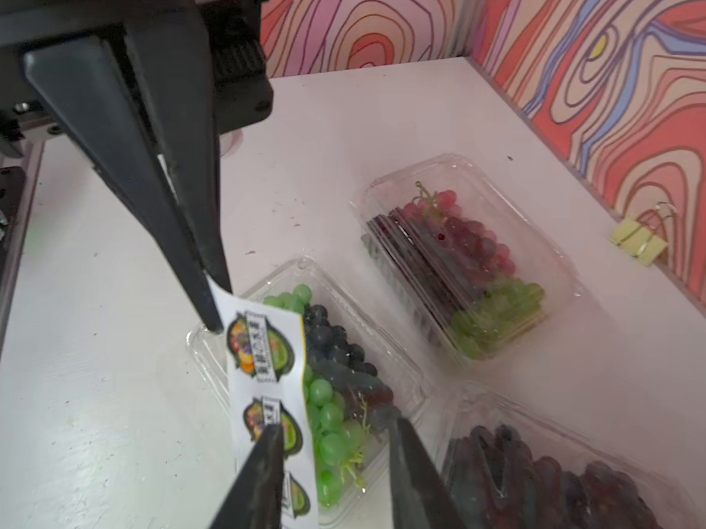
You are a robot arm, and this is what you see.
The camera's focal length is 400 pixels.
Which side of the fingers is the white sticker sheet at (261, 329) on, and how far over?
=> 2.2 cm to the left.
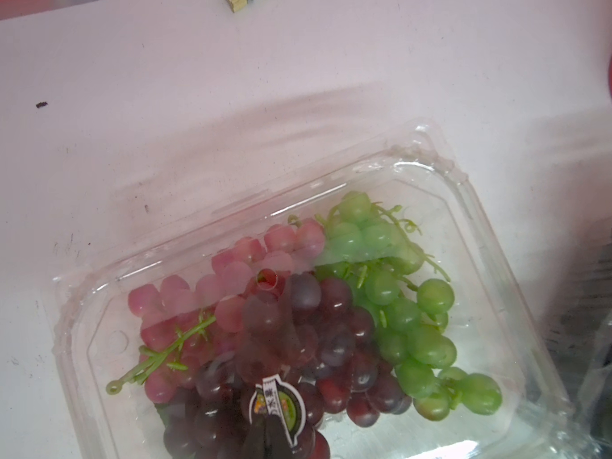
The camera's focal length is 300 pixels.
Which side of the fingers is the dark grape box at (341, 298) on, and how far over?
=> 3.9 cm to the right.
